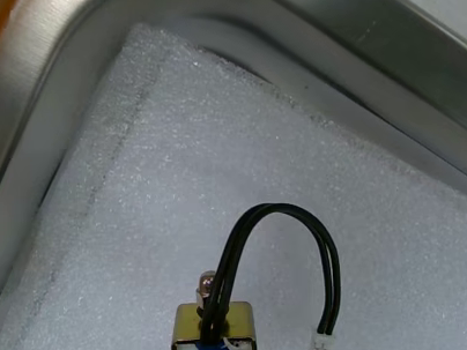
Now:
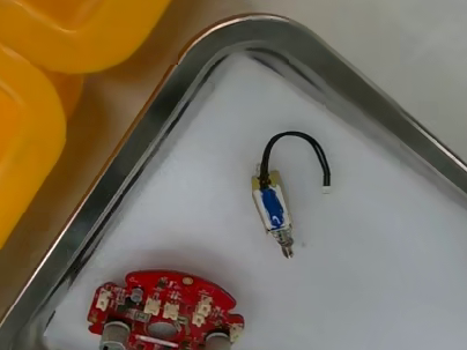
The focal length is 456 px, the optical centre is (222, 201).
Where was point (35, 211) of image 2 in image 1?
out of view
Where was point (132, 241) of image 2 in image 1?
out of view
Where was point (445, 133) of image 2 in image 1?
out of view
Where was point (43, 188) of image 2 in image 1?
out of view
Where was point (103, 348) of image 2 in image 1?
out of view
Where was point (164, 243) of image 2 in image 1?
out of view
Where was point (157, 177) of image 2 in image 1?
[50, 305]
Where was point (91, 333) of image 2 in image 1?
out of view
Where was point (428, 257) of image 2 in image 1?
out of view
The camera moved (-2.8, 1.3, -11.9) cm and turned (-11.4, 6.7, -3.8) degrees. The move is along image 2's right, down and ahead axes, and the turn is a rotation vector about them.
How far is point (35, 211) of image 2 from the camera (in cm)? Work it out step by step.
In image 1: out of view, so can't triangulate
Depth ≈ 24.8 cm
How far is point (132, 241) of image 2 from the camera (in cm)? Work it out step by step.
In image 1: out of view, so can't triangulate
Depth ≈ 25.8 cm
